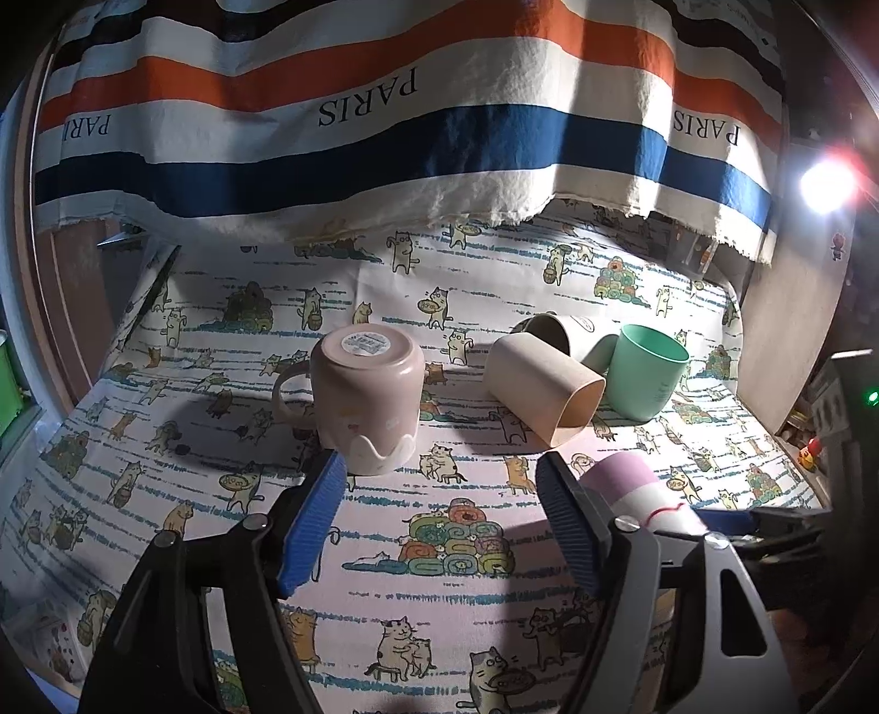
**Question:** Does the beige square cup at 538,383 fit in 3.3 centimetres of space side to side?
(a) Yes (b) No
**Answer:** b

